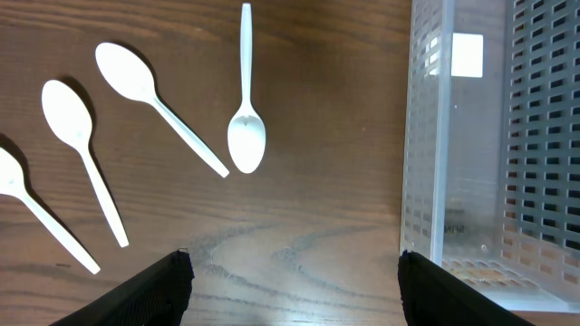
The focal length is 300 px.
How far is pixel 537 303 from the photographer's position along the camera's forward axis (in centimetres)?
21.3

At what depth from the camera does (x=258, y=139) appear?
0.953 feet

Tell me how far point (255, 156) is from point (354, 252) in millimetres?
141

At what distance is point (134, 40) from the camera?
0.289 metres

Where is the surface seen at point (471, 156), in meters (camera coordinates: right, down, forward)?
(0.188, -0.008, 0.307)

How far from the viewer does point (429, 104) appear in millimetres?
256

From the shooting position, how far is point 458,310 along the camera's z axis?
0.211ft

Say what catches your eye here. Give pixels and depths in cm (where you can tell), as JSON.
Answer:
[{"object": "white basket", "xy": [544, 127], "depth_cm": 26.0}, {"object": "clear container", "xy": [426, 136]}]

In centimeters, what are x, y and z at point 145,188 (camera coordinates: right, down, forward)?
(-14.5, 2.4, 29.0)

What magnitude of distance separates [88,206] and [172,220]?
0.083m

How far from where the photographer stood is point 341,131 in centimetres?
30.1

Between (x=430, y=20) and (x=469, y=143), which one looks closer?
(x=430, y=20)

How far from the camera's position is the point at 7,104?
282 millimetres

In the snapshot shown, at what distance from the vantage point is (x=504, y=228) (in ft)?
1.001

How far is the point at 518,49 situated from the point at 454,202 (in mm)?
168

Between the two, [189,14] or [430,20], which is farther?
[189,14]

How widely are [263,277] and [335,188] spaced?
116 millimetres

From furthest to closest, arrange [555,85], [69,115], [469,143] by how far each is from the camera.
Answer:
[469,143], [69,115], [555,85]
